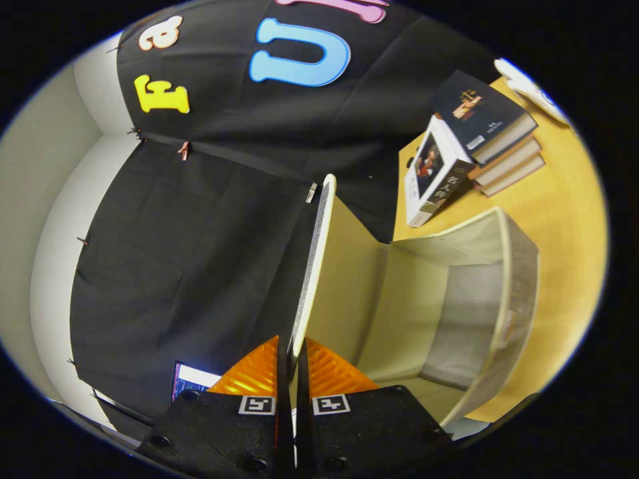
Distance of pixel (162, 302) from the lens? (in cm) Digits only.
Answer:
73.2
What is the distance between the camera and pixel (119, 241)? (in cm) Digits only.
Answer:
71.6
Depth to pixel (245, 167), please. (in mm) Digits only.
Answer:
1002
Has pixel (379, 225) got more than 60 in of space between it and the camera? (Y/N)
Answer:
N.
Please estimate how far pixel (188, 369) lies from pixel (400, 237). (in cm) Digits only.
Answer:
91.8
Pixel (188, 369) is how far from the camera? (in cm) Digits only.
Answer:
55.8
